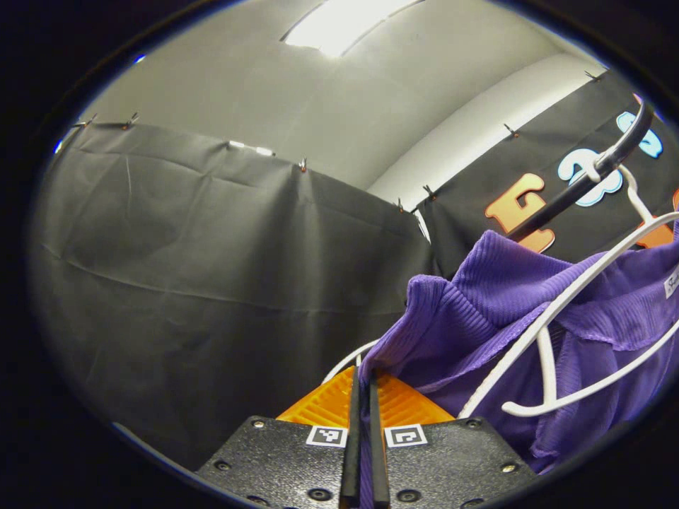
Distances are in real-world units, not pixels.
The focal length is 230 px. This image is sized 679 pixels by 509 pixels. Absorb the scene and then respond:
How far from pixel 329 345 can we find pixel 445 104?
2.383 m

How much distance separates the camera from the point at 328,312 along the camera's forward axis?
1.758ft

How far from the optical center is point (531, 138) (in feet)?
1.691

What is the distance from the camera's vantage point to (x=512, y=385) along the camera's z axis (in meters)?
0.089

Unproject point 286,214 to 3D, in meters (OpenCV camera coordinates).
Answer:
(-0.160, -0.134, 0.650)

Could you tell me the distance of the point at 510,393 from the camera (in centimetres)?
8.8

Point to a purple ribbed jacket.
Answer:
[482, 311]

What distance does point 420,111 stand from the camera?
1633 mm

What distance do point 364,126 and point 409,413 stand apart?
2.219 metres

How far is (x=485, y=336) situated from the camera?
10.6 centimetres

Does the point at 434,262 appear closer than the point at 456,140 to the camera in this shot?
Yes

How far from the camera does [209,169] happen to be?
57.7cm

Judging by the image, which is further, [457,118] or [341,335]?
[457,118]

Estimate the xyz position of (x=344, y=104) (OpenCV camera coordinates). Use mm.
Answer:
(-7, -1421, 1496)

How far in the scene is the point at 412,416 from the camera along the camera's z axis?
0.228ft

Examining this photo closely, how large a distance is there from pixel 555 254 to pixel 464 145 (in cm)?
161.6

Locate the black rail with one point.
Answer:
(581,185)

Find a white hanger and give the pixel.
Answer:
[577,285]

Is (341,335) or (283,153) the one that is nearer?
(341,335)

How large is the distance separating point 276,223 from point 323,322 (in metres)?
0.327
